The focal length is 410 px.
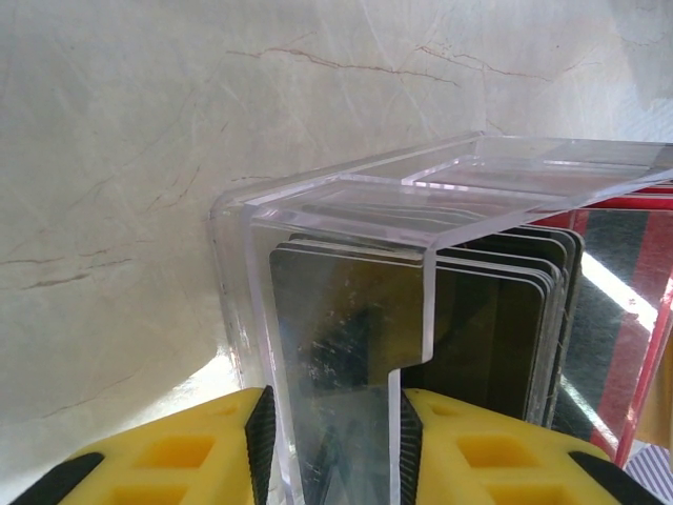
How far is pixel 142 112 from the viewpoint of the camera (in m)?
0.075

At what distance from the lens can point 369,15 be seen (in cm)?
9.8

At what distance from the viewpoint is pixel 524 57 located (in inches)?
5.50

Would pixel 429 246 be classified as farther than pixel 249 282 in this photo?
No

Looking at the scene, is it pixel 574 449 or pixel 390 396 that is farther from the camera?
pixel 390 396

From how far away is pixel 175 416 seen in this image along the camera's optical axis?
0.243 ft

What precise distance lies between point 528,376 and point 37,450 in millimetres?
96

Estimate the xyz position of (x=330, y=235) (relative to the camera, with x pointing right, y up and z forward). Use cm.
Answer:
(0.0, 0.4, 8.0)

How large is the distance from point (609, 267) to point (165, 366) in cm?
10.1

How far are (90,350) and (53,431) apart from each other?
0.059 ft

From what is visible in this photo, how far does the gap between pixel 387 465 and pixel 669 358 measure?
0.267 feet

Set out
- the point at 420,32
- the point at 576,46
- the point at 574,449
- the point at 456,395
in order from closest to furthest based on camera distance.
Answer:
the point at 574,449
the point at 456,395
the point at 420,32
the point at 576,46

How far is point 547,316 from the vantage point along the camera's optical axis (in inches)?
2.82

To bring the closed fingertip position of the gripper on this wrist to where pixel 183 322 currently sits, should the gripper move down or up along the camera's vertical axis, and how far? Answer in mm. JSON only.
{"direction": "up", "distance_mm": 20}

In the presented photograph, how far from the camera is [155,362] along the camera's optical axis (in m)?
0.091

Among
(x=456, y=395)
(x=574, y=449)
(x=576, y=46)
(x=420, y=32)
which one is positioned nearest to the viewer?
(x=574, y=449)

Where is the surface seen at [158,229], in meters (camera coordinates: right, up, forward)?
(-0.035, 0.005, 0.083)

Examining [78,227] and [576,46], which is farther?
[576,46]

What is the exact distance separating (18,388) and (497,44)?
0.504 ft

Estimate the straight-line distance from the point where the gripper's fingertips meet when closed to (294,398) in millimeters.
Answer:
12

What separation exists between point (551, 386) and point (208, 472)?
0.231ft

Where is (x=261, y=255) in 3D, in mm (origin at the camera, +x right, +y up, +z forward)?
(-15, 0, 92)

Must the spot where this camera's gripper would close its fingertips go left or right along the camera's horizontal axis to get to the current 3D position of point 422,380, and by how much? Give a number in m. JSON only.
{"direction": "right", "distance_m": 0.018}

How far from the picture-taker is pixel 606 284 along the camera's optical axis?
92mm

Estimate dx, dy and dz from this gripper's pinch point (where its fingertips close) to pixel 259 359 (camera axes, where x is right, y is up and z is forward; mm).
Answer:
(-19, 8, 13)

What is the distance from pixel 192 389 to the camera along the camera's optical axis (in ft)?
0.326

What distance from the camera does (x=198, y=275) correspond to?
9.1 cm
